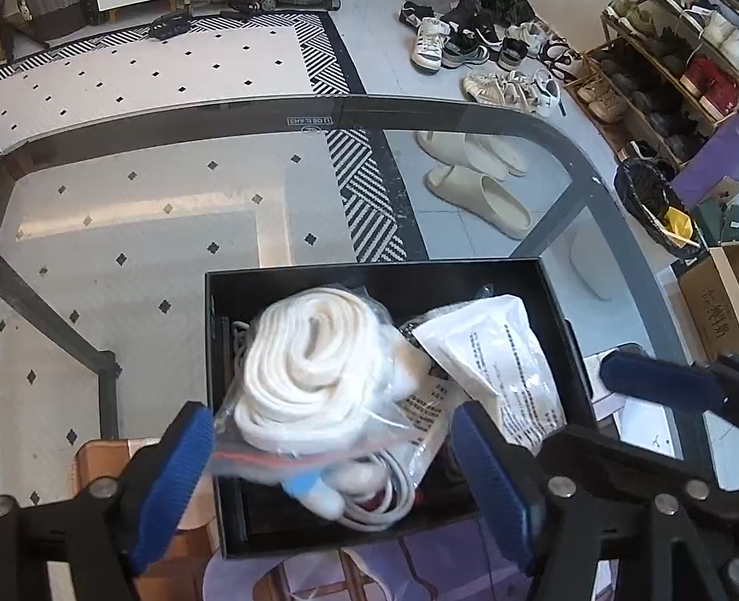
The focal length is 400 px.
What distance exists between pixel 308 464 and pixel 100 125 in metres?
0.355

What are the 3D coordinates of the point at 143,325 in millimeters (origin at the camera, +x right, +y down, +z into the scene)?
(-411, 47, 637)

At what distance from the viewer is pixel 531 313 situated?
21.0cm

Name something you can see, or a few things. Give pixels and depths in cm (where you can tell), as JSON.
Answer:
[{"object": "black box", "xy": [381, 276], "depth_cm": 18.6}, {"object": "bagged rope", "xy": [317, 364]}]

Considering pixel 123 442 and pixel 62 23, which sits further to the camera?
pixel 62 23

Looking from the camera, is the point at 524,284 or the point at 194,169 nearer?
the point at 524,284

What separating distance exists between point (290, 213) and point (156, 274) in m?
0.305

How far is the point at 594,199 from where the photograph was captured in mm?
406

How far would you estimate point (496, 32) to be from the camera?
1.424 meters

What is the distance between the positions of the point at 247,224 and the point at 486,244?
0.535m

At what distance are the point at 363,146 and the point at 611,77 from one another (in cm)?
111.3

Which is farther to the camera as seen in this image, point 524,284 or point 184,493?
point 524,284

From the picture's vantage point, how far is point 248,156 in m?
0.853

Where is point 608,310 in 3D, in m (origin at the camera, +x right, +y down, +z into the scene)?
(0.638, 0.026, 0.916)

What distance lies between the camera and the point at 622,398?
0.267 metres

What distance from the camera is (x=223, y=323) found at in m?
0.180

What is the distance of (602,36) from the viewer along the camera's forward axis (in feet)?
4.281

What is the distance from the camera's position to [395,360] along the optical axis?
169 mm
